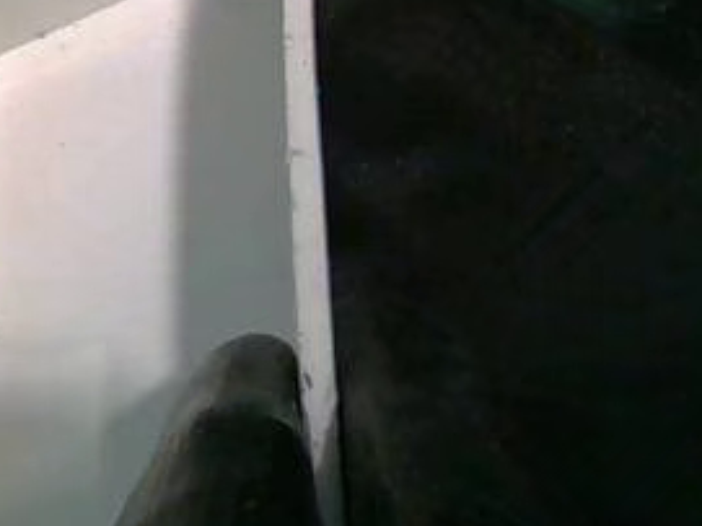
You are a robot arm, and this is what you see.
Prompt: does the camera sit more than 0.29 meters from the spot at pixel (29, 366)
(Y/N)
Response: N

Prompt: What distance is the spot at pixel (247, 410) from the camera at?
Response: 0.072 meters.

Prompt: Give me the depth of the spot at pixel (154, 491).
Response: 0.069 meters from the camera.

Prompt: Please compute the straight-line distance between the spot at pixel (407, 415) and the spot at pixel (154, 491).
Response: It comes to 0.019 meters.

